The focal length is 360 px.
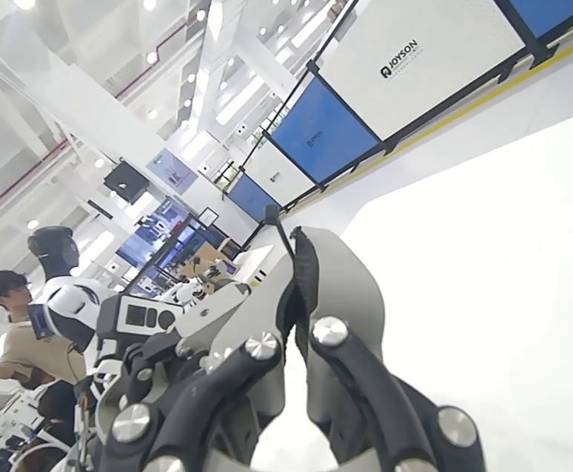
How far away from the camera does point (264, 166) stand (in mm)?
4356

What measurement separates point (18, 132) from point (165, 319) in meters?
5.620

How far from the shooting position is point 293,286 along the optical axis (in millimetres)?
112

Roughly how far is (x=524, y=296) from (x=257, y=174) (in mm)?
4444

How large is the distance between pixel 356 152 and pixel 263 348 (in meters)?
3.437

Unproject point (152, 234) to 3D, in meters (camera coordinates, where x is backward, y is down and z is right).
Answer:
(-4.506, -0.004, -1.723)

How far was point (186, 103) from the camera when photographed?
248.16 inches

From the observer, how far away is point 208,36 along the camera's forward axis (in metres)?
5.712

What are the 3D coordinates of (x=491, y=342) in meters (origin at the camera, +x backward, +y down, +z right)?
(-0.258, 0.088, 0.170)

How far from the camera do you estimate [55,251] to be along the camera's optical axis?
168.4 cm

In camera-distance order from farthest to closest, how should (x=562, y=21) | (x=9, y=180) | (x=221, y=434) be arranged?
(x=9, y=180) > (x=562, y=21) > (x=221, y=434)

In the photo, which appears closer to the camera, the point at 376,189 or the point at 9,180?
the point at 376,189

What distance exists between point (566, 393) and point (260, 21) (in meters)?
6.916

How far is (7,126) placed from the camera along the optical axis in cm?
451.9

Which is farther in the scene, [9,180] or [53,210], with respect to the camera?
[53,210]

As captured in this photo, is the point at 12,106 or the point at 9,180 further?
the point at 9,180

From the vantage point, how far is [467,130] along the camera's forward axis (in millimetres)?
2066

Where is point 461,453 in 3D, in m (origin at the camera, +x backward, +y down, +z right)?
(-0.060, 0.043, 0.035)

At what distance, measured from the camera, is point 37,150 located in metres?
5.022

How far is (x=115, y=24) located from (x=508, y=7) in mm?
4659

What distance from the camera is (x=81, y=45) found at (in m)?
4.470

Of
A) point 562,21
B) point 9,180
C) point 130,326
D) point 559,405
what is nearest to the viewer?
point 559,405

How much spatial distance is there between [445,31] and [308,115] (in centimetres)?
141.5
